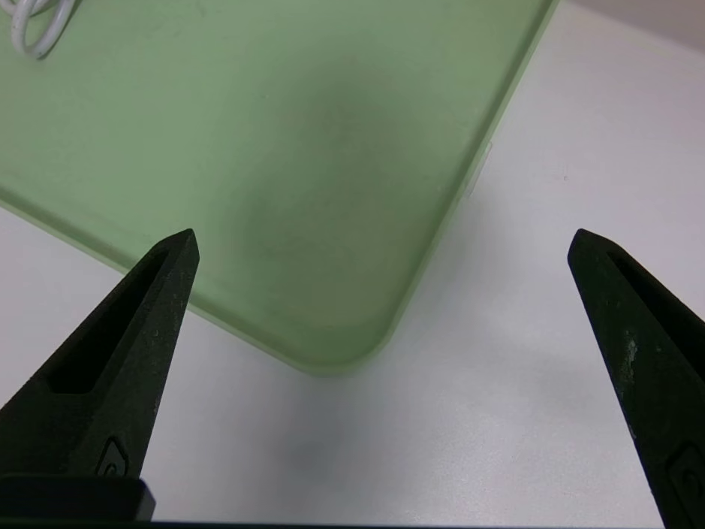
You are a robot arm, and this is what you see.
<question>What is the depth value of the point at <40, 291>, in meters?</question>
<answer>about 0.248 metres</answer>
<question>i need the depth for the point at <31, 211>
Report lengths in meters.</question>
<answer>about 0.252 metres</answer>
<question>What distance is the point at <269, 335> from the camera at, in meters?</question>
<answer>about 0.237 metres</answer>
<question>What's the depth of the point at <13, 134> in this frame, in meters?</question>
<answer>about 0.258 metres</answer>
<question>What's the distance from my viewpoint to the point at <301, 43>, in meters?</question>
<answer>about 0.254 metres</answer>
<question>Depth estimate for the point at <266, 377>, please. Report lengths in meters.</question>
<answer>about 0.235 metres</answer>
<question>does the point at <651, 20> exceed 0.1 metres in distance from the camera</question>
<answer>yes</answer>
